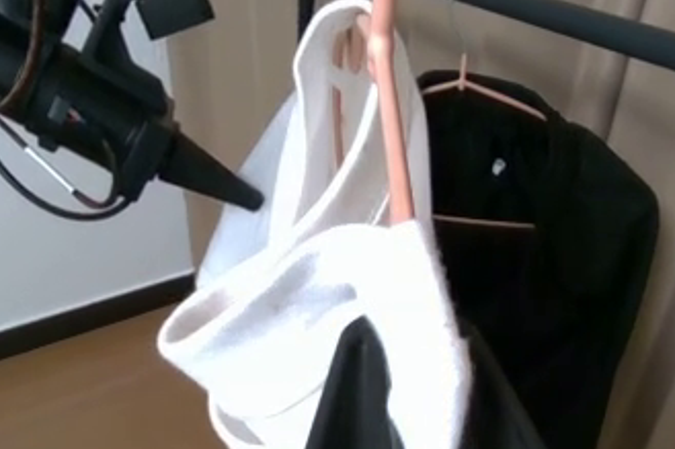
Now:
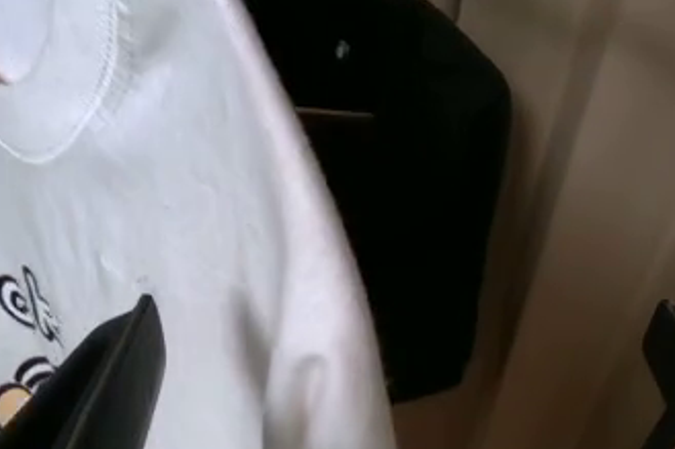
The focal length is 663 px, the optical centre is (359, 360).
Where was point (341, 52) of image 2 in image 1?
[498, 169]
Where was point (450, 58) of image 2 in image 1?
[605, 178]
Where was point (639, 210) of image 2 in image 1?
out of view
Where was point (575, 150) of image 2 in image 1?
out of view
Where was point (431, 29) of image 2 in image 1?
[589, 152]
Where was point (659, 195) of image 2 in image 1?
out of view
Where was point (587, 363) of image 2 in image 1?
out of view
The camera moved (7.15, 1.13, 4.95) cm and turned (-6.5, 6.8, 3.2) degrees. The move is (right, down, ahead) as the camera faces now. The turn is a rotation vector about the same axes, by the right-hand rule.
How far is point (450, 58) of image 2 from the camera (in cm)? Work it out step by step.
Match in image 1: (605, 178)
Lens distortion: small
Without the rotation = (605, 178) rotated by (6.5, -6.8, -3.2) degrees = (514, 91)
Parallax in x = 514 - 450 = 64 px
Pixels from centre = 514 - 359 = 155 px
Depth = (focal length × move right - pixels from centre × move ahead) / parallax = (663 × 7.15 - 155 × 4.95) / 64 = (4740.45 - 767.25) / 64 = 3973.2 / 64 = 62.1 cm
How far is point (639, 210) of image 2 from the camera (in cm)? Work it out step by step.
Match in image 1: out of view, so can't triangulate
Depth ≈ 66.7 cm
